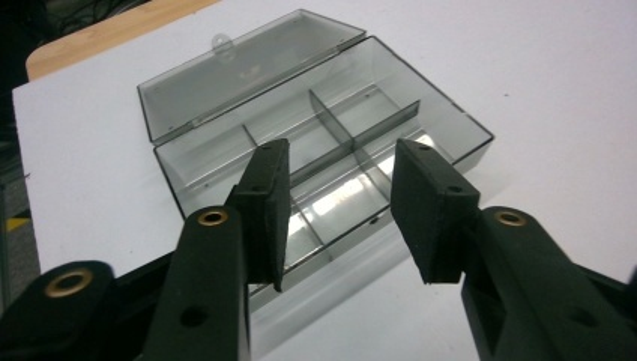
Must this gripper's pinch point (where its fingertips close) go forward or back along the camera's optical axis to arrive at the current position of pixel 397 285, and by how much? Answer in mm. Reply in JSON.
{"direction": "forward", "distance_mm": 92}

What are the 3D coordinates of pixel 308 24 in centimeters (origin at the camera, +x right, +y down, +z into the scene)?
(-1.0, -16.0, 33.5)

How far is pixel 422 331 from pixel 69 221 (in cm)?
26.2

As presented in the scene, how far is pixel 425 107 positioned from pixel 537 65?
133mm

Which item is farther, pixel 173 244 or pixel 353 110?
pixel 353 110

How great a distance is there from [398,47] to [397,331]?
0.830 ft

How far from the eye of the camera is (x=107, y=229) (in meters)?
0.240

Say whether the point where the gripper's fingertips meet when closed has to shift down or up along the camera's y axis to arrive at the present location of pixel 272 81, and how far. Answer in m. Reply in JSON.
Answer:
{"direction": "up", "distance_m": 0.075}

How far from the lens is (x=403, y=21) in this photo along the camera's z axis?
1.096ft

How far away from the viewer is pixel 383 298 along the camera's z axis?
200mm

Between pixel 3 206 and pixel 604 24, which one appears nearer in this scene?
pixel 604 24

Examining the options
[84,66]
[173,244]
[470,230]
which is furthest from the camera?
[84,66]

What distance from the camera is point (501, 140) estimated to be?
0.820 ft

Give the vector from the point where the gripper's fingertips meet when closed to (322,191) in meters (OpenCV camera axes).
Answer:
(-0.007, 0.006, 0.124)

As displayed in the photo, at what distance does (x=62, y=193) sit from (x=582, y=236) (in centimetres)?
37.9

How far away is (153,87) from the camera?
30.9 centimetres

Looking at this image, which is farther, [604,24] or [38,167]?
[604,24]

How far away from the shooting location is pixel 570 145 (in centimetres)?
24.2

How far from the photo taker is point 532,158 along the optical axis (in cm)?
23.9

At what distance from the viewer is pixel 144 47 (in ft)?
1.137

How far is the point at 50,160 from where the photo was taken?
0.278 meters

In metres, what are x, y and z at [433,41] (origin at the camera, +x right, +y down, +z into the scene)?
(0.111, -0.135, 0.315)

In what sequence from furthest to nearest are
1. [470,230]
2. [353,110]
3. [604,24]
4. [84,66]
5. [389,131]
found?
[84,66] > [604,24] > [353,110] > [389,131] > [470,230]

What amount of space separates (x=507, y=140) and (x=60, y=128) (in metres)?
0.384

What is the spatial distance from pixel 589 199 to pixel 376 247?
0.488ft

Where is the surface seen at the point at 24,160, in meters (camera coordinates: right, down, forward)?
(-0.255, -0.018, 0.281)

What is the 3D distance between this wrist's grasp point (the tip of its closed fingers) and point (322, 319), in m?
0.118
